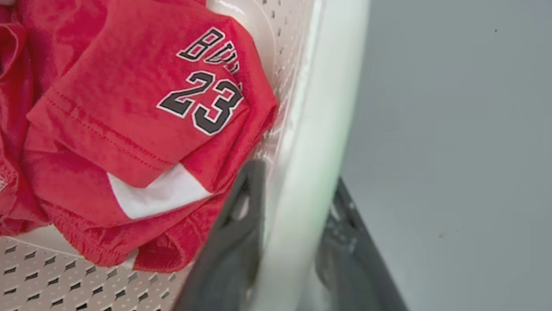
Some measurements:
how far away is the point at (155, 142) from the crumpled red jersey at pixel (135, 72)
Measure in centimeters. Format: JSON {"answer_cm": 3.9}
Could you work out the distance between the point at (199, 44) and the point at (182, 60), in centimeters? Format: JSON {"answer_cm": 1.4}
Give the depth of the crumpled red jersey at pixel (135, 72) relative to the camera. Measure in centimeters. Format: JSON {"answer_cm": 20.1}
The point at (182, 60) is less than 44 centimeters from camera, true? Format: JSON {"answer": true}
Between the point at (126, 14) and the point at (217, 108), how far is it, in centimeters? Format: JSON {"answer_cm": 6.7}
